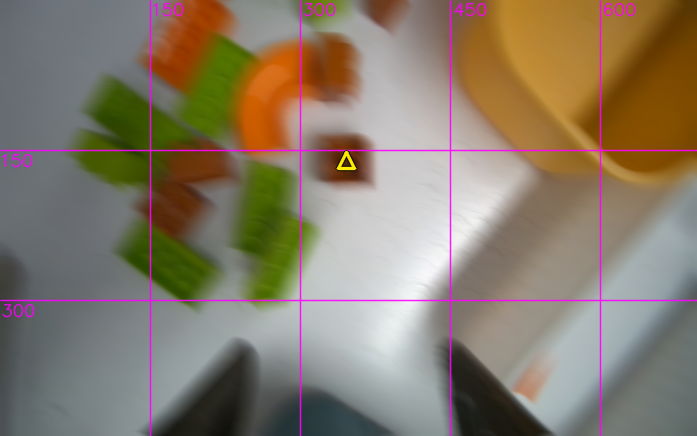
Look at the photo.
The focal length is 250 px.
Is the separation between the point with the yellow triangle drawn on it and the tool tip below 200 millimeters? Yes.
